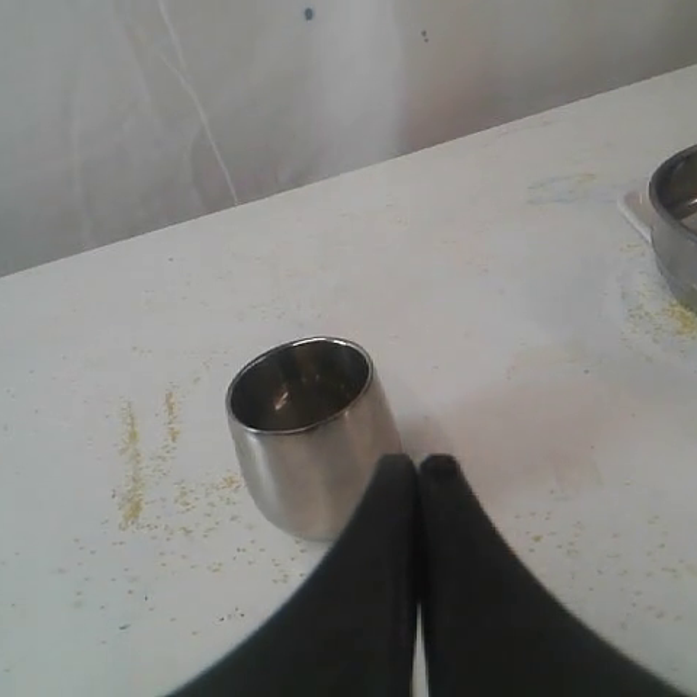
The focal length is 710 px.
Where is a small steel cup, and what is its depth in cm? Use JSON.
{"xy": [298, 442], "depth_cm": 29.7}
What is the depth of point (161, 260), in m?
0.631
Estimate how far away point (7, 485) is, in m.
0.406
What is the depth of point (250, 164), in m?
0.771
